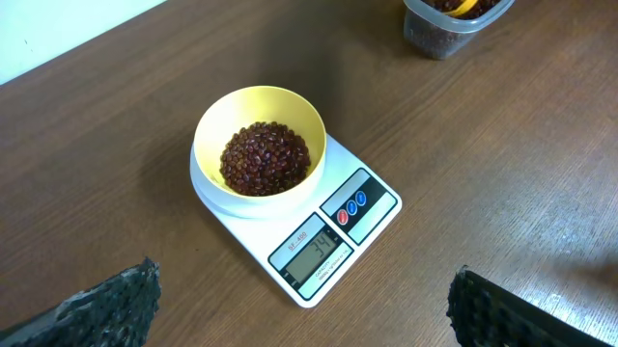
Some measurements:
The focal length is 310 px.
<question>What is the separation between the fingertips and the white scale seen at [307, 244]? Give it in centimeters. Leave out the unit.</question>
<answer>21.6</answer>
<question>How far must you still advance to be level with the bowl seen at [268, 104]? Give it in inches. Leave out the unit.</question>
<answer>9.9</answer>
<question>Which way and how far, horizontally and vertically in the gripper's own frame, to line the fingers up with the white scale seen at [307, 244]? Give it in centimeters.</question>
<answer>left by 0.2 / down by 12.6</answer>
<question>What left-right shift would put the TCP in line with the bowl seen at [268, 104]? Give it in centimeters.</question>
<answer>left by 4.2</answer>
